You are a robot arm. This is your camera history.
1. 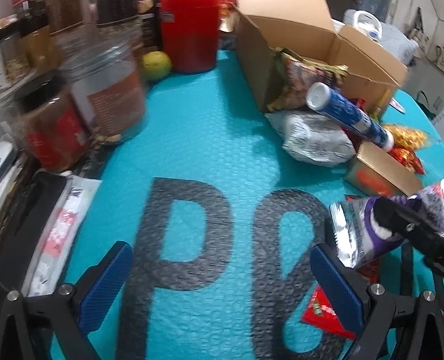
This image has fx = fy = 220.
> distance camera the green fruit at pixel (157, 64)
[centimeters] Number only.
30.1
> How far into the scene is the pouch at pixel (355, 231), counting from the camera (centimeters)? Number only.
12.8
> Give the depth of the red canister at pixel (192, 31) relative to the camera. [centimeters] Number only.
28.2
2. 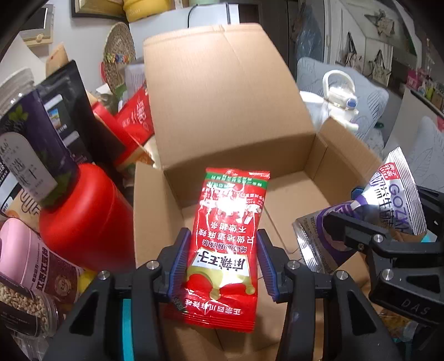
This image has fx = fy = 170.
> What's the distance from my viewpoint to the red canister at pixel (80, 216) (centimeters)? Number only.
9.8
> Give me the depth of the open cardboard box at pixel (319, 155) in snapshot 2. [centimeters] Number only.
23.9
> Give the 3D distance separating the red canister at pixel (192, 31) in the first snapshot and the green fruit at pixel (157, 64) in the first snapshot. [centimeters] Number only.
7.9
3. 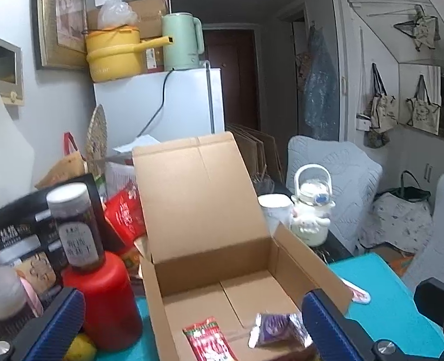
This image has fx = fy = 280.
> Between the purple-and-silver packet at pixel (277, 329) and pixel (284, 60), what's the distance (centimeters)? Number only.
338.1
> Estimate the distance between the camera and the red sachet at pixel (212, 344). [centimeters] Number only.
37.4
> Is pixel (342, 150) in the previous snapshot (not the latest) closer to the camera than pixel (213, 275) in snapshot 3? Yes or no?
Yes.
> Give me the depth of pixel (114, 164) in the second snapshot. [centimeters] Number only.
19.6
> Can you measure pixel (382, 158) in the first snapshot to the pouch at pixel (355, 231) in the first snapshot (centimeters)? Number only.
12.0
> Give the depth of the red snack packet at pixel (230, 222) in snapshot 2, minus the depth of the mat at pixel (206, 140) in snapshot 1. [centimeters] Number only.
-12.0
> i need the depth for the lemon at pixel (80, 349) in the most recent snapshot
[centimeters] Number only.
32.2
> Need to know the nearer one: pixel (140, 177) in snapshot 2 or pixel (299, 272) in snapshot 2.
pixel (299, 272) in snapshot 2
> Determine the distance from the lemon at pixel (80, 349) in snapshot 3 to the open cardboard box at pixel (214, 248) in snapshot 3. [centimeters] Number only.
29.4
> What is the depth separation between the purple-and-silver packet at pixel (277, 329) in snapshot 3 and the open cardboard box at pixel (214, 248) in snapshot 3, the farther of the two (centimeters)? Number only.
11.9
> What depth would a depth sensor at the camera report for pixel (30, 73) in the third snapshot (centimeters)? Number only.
58.1
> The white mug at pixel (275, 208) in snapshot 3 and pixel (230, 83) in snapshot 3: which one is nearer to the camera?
white mug at pixel (275, 208) in snapshot 3
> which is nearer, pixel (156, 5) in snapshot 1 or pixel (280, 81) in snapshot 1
pixel (280, 81) in snapshot 1
